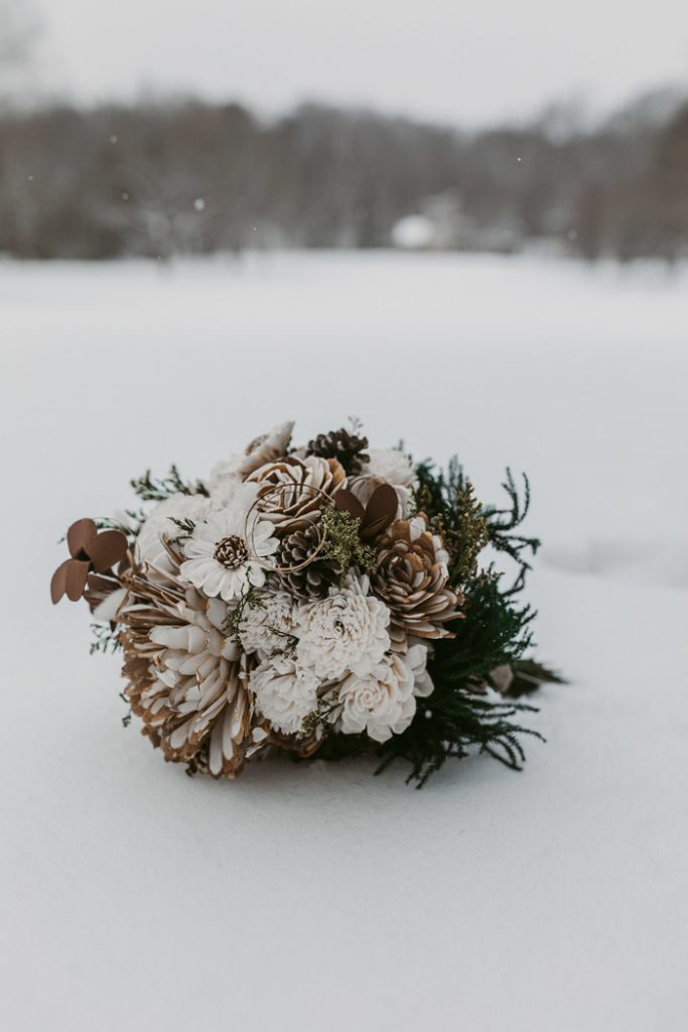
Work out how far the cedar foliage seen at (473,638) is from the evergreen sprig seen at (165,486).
Approx. 0.230 meters
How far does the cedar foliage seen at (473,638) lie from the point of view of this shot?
Approx. 0.836 meters
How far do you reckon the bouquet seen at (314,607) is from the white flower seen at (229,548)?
Approx. 0.061 meters
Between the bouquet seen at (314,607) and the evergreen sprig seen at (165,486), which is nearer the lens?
The bouquet
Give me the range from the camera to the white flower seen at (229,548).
Approx. 0.782 meters
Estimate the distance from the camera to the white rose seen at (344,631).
Approx. 0.764 meters
